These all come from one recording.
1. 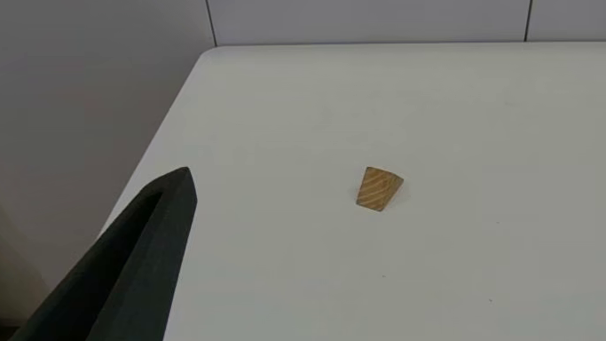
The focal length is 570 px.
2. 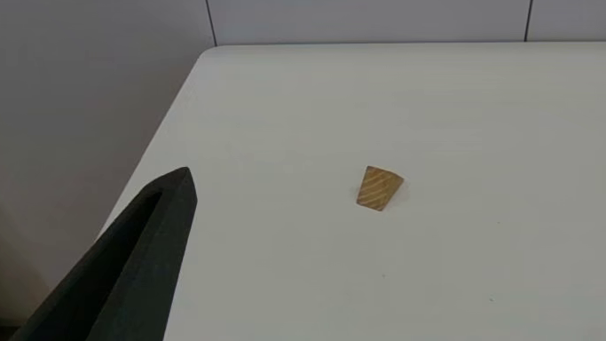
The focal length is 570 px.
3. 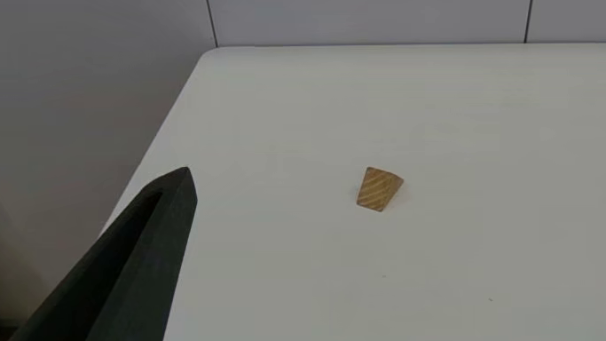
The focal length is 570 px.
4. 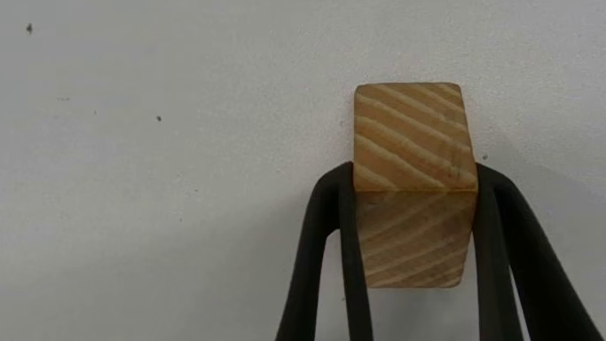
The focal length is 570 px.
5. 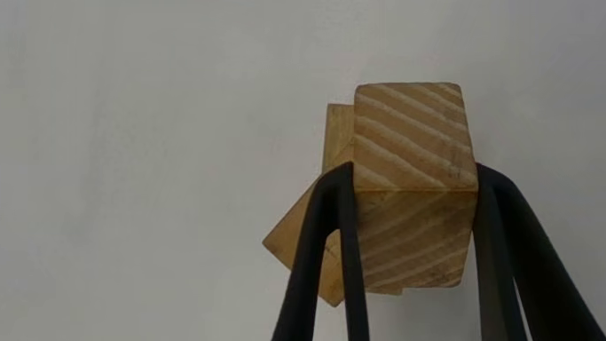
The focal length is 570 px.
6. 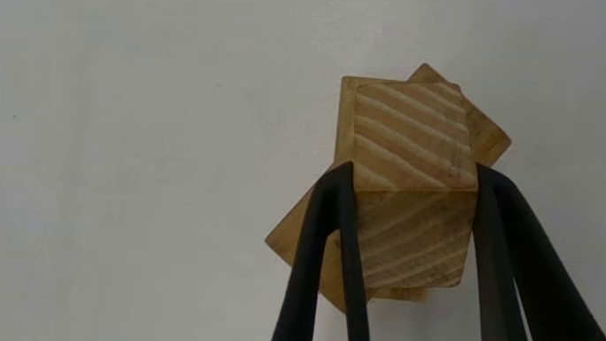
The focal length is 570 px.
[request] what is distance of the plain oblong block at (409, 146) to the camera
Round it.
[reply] about 12 cm
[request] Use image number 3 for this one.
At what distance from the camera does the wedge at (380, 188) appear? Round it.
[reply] about 49 cm
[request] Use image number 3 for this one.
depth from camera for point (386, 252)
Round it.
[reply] about 44 cm
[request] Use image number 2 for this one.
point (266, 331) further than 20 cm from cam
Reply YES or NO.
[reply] YES
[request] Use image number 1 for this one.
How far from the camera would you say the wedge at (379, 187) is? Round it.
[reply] about 49 cm
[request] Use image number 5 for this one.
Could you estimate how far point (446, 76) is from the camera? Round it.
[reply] about 20 cm
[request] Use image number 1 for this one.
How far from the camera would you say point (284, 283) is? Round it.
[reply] about 43 cm
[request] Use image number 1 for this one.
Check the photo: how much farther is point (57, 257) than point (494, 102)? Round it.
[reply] about 47 cm
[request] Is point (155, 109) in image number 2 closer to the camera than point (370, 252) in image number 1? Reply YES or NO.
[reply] NO
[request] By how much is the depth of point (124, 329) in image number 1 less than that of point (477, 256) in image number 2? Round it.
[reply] 35 cm
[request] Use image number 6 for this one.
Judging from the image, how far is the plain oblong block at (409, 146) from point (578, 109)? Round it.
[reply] about 8 cm
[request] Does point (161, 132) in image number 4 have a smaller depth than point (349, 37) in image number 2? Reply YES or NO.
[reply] YES
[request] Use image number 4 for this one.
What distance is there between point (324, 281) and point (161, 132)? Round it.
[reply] about 6 cm
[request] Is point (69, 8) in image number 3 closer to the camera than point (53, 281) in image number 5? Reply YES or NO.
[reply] NO
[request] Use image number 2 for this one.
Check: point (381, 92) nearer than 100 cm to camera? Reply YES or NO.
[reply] YES
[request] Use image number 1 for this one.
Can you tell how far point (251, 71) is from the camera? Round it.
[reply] about 71 cm
